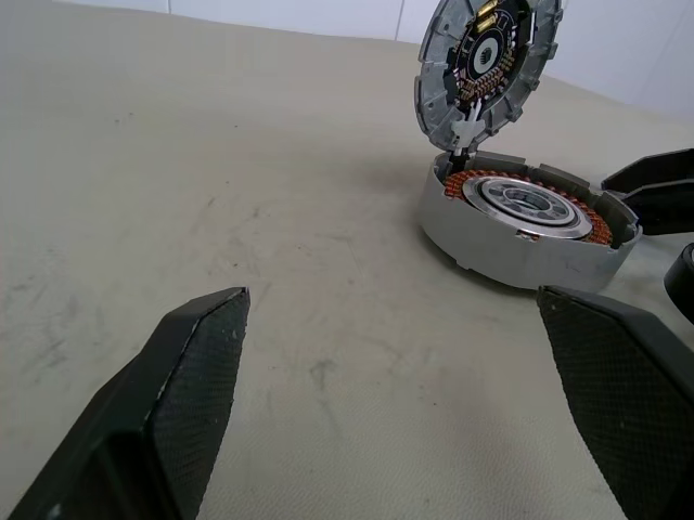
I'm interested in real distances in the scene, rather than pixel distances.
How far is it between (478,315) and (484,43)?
0.120 metres

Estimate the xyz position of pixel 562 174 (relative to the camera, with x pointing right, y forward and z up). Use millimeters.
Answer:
(109, 218, 46)

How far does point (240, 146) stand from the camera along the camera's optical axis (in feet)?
0.829

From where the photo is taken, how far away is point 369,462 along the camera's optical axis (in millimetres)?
104

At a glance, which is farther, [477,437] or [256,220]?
[256,220]

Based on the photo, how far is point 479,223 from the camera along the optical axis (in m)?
0.163

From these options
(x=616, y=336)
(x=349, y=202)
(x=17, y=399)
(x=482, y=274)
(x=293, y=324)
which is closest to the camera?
(x=616, y=336)

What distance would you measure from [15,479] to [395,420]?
0.086 meters

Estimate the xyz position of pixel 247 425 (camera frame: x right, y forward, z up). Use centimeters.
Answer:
(-2.5, 10.6, -4.0)

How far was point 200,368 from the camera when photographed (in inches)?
2.83

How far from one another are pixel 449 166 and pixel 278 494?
0.546 ft

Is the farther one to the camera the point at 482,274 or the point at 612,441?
the point at 482,274

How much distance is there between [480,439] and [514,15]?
177 mm

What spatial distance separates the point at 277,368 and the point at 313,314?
1.04 inches

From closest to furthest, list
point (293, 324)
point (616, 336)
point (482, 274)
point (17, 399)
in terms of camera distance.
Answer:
point (616, 336) → point (17, 399) → point (293, 324) → point (482, 274)

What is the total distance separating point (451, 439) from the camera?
112mm

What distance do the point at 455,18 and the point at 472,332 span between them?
0.399 feet

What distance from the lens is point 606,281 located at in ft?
0.565

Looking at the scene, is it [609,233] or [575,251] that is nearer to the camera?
[575,251]

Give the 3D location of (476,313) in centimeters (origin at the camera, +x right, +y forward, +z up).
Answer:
(4.7, 15.9, -1.9)

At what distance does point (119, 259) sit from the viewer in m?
0.151

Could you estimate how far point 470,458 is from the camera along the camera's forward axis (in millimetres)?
108

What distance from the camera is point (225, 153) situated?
0.792ft
